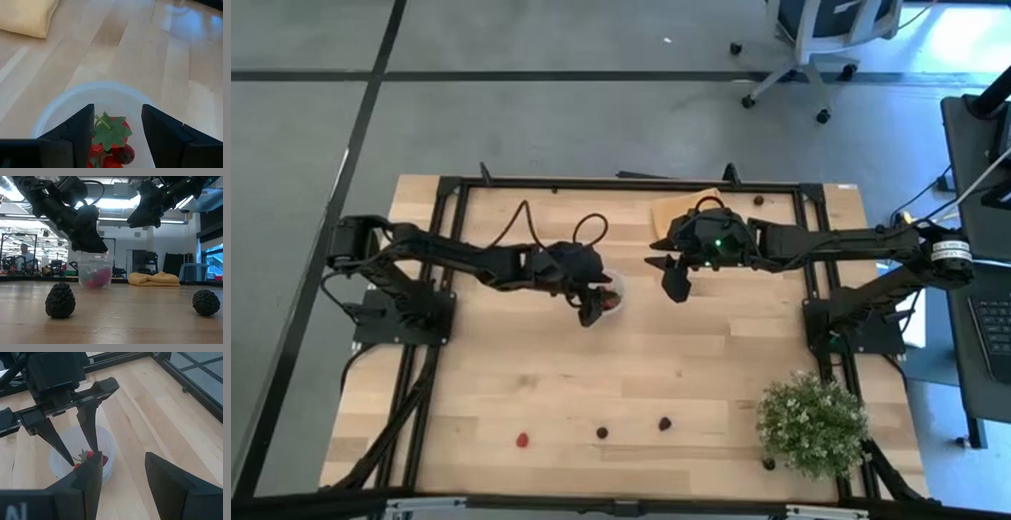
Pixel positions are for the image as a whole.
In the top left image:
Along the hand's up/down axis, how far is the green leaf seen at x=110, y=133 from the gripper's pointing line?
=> Shift 29 mm down to line up.
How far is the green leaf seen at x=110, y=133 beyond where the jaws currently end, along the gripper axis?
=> That'd be 14 mm.
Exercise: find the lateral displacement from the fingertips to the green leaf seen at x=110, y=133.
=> 5 mm left, roughly.
